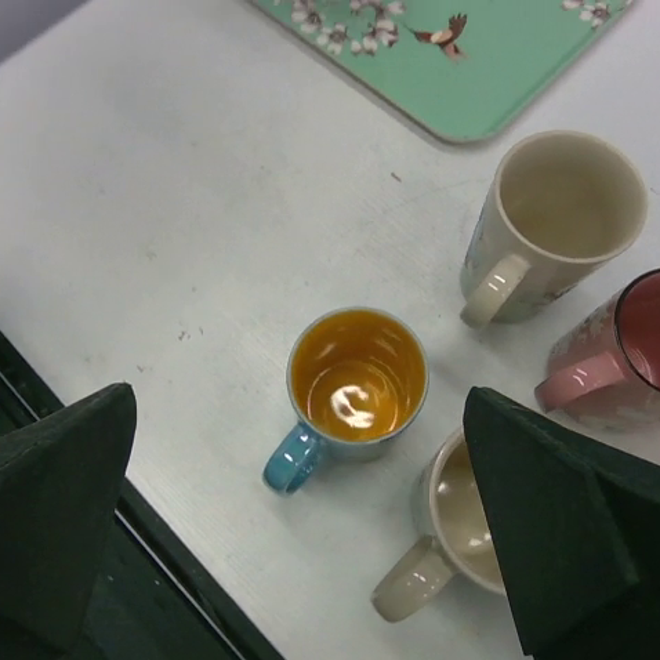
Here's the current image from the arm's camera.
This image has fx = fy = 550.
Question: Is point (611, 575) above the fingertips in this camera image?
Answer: no

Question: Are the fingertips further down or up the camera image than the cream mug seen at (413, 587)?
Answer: up

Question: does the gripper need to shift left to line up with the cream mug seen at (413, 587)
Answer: no

